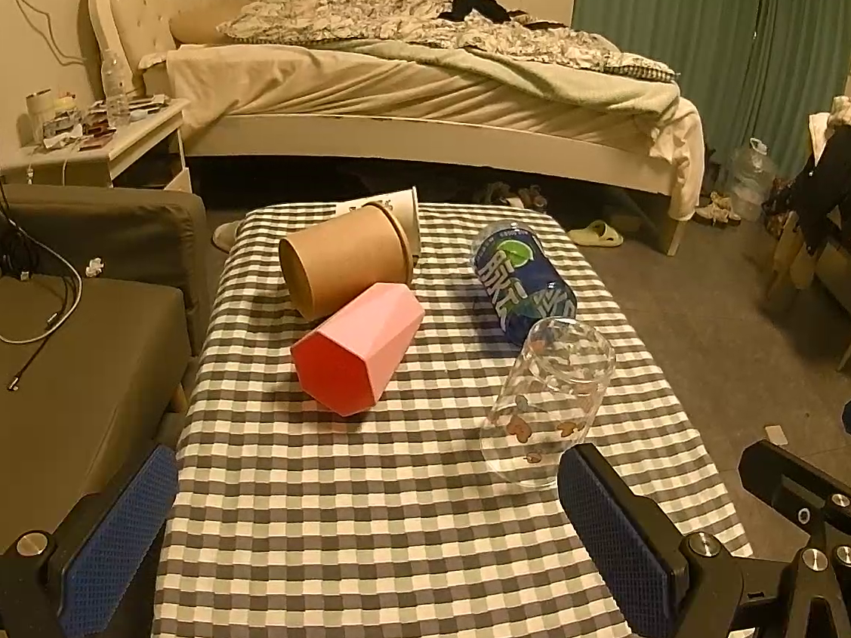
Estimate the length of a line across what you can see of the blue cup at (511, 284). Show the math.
True size ≈ 6.1 cm
Edge pixels: (488, 298), (551, 262)
Size in pixels = √((551 − 488)² + (298 − 262)²) = 73 px
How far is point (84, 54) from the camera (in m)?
1.126
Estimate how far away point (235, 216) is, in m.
1.575
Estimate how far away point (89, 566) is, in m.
0.065
